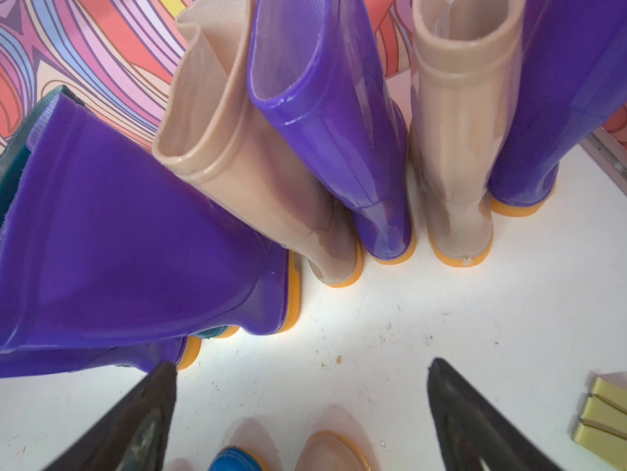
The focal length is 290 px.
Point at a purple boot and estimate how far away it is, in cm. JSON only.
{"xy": [119, 261], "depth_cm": 19.0}
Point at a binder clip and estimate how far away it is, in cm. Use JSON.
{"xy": [615, 432], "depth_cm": 21.6}
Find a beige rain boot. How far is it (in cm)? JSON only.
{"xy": [472, 85], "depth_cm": 11.1}
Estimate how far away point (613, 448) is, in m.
0.213
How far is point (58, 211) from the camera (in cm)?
17.3
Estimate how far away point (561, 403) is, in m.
0.240
